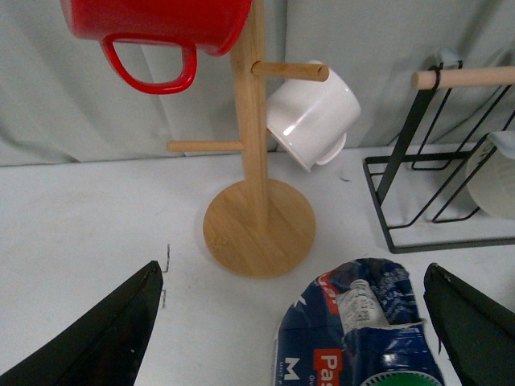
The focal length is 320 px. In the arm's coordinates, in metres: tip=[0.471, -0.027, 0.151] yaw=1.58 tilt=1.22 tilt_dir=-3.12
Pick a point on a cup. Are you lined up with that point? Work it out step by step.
Cup: at (310, 114)
Where the gripper would land, going straight down: (275, 354)
Error right in the image ≈ 0.029 m
Error up in the image ≈ 0.158 m
Image right, in the arm's axes = (cos(yaw), sin(yaw)) = (cos(1.58), sin(1.58)) = (-0.009, 1.000)
Image up, in the arm's axes = (-sin(yaw), cos(yaw)) = (-1.000, -0.009)
Move = error right × image right + error up × image up = 0.029 × (-0.009, 1.000) + 0.158 × (-1.000, -0.009) = (-0.158, 0.028) m
New position = tip + move = (0.471, -0.027) + (-0.158, 0.028) = (0.313, 0.001) m
Length of the move = √((-0.158)² + 0.028²) = 0.160 m
Lined up (within 0.02 m)? 0.160 ≥ 0.02, so no
